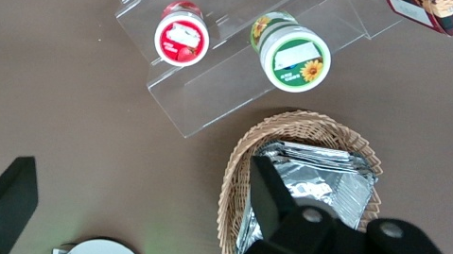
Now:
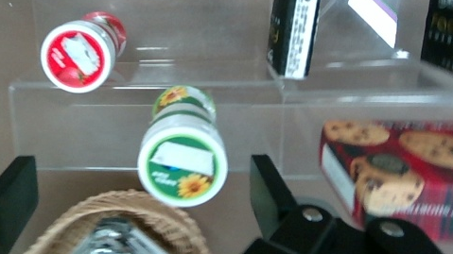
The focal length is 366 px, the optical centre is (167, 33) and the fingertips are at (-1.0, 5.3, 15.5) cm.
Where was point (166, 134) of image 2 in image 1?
[274, 48]
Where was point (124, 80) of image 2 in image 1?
[216, 40]
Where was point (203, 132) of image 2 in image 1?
[297, 32]
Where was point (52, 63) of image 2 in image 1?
[168, 53]
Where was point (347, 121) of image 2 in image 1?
out of view
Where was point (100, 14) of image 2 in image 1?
[172, 5]
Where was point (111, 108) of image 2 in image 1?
[222, 63]
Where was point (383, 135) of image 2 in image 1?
out of view
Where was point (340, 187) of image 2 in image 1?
[415, 15]
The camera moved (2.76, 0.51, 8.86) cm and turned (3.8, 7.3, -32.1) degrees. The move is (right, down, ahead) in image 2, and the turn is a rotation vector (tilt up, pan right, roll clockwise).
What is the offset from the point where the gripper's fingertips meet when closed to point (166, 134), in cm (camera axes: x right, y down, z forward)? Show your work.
In image 1: (274, 48)
Lens distortion: small
Without the rotation = (274, 48) rotated by (-3.8, -7.3, 32.1) degrees = (198, 112)
Shift in x = 198 − 166 = 32 px
Pixels from centre = 198 − 167 = 31 px
Depth = (focal length × move right − pixels from centre × move ahead) ÷ shift = (366 × 2.76 − 31 × 8.86) ÷ 32 = (1010.16 − 274.66) ÷ 32 = 735.5 ÷ 32 = 23.0 cm
Right of the camera = (x − centre x) × depth ÷ focal length = (166 − 167) × 23.0 ÷ 366 = -0.1 cm
Down from the camera = (y − centre y) × depth ÷ focal length = (134 − 33) × 23.0 ÷ 366 = 6.3 cm
From the fingertips = (right, down, depth) − fingertips = (-0.1, 6.3, 23.0) − (-1.0, 5.3, 15.5) = (0.9, 1.0, 7.5) cm
If I closed now, would that point be between the fingertips? no
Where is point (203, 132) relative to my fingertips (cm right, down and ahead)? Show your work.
In image 1: (297, 32)
Lens distortion: small
Without the rotation = (297, 32) rotated by (-3.8, -7.3, 32.1) degrees = (224, 110)
Shift in y = 110 − 132 = -22 px
Pixels from centre = 110 − 33 = 77 px
Depth = (focal length × move down − pixels from centre × move ahead) ÷ shift = (366 × 0.51 − 77 × 8.86) ÷ (-22) = (186.66 − 682.22) ÷ (-22) = -495.56 ÷ (-22) = 22.5 cm
Right of the camera = (x − centre x) × depth ÷ focal length = (203 − 167) × 22.5 ÷ 366 = 2.2 cm
Down from the camera = (y − centre y) × depth ÷ focal length = (132 − 33) × 22.5 ÷ 366 = 6.1 cm
From the fingertips = (right, down, depth) − fingertips = (2.2, 6.1, 22.5) − (-1.0, 5.3, 15.5) = (3.2, 0.8, 7.0) cm
If I closed now, would that point be between the fingertips? no
